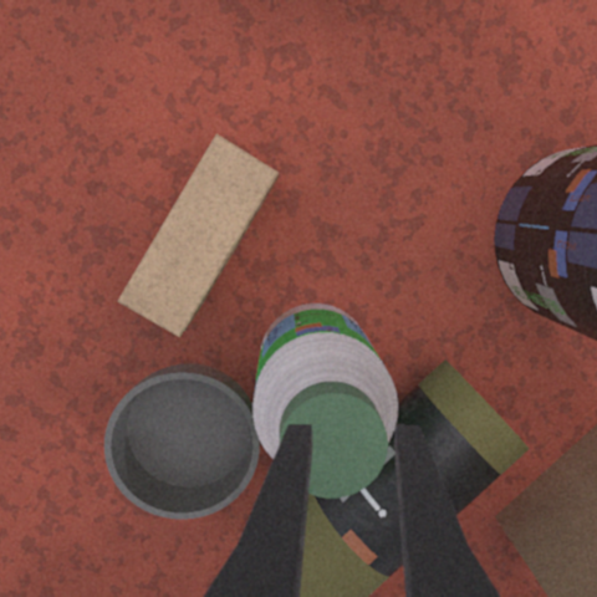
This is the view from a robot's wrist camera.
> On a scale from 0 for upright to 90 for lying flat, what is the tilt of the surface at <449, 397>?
40°
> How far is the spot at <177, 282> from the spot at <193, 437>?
3.3 in
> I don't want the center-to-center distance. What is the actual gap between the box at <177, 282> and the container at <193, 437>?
0.7 in
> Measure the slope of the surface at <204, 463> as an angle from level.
0°
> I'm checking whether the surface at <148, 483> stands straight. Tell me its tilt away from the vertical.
7°
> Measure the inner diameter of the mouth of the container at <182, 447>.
2.1 in
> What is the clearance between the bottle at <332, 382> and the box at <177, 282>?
1.1 in
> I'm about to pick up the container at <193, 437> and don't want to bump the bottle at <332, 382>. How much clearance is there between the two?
0.3 in
